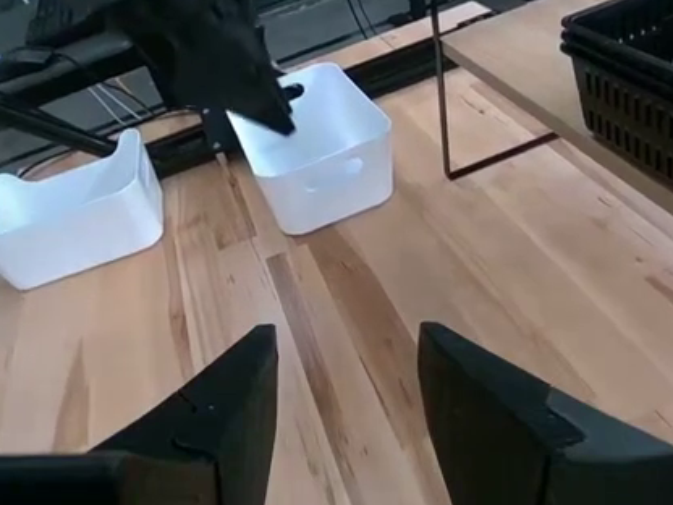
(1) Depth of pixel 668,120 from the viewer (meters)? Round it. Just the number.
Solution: 0.24
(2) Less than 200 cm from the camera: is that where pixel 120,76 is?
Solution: Yes.
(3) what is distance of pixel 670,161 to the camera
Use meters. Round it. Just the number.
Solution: 0.26
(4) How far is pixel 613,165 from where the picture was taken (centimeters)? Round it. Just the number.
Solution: 30
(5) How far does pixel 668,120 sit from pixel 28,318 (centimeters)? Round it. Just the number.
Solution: 57
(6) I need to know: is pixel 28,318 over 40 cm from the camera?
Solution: Yes.
